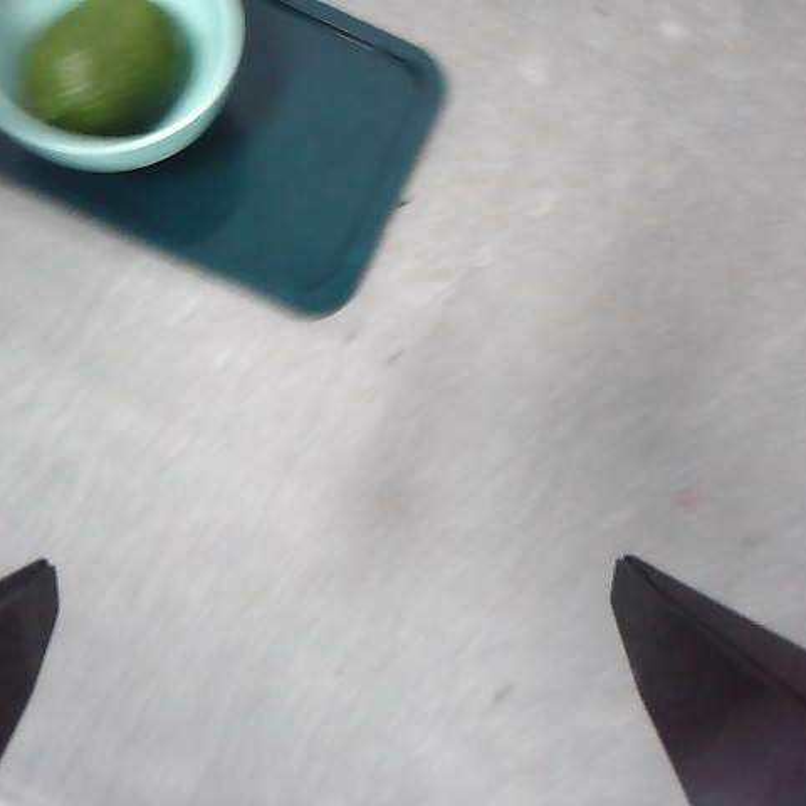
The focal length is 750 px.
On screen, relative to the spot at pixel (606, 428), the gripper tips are lower.
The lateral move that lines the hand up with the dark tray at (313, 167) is 11 mm to the left.
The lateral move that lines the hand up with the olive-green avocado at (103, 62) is 101 mm to the left.
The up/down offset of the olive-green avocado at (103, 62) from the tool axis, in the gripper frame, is 90 mm up.
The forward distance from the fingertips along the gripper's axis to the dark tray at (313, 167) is 306 mm.
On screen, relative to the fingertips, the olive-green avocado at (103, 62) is higher.
